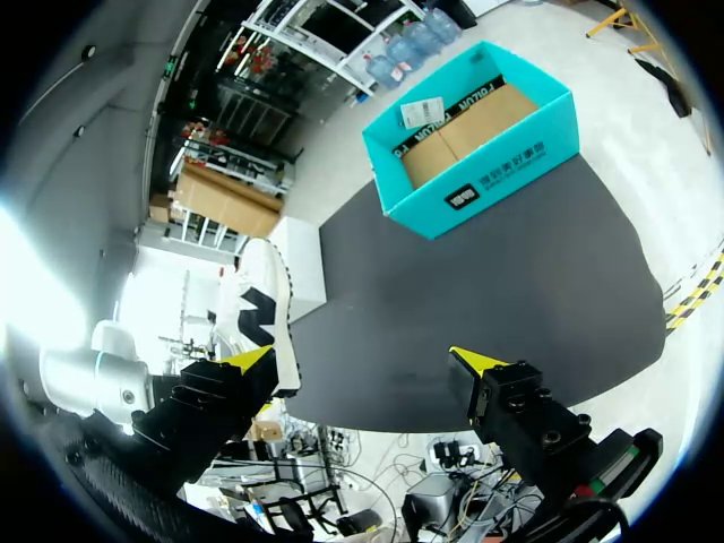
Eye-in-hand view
* **depth order the teal shoebox at x=487, y=182 vs the spot at x=333, y=204 - farther:** the spot at x=333, y=204
* **more remote of the held shoe at x=261, y=304 and the spot at x=261, y=201:** the spot at x=261, y=201
* **the spot at x=231, y=244 vs the spot at x=456, y=318 farther:** the spot at x=231, y=244
* **depth gap the spot at x=359, y=110 vs the spot at x=287, y=233:** 5.7 feet
* **depth reading for the spot at x=172, y=154:** 10.1 feet
